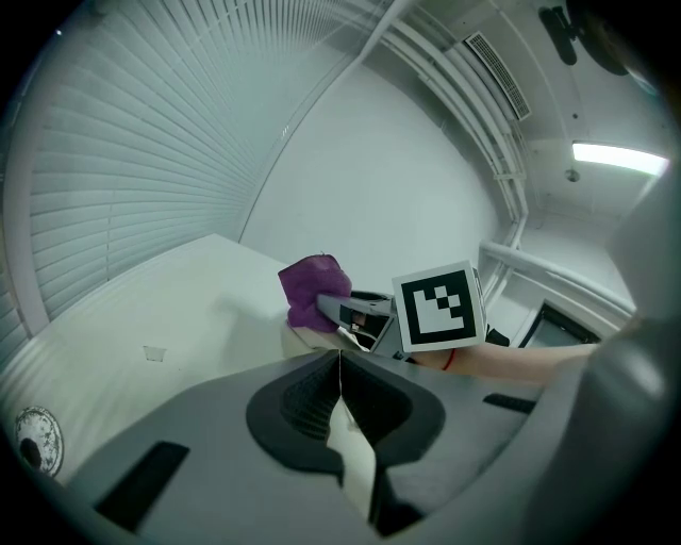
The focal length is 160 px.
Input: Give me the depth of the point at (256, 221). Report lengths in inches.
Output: 42.2 in
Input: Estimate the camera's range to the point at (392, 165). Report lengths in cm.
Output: 127.0 cm
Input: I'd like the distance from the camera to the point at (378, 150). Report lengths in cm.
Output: 118.5 cm
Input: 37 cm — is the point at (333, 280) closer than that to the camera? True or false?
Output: true
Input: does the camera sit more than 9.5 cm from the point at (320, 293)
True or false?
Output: true
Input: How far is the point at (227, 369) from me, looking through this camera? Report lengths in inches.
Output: 6.8 in
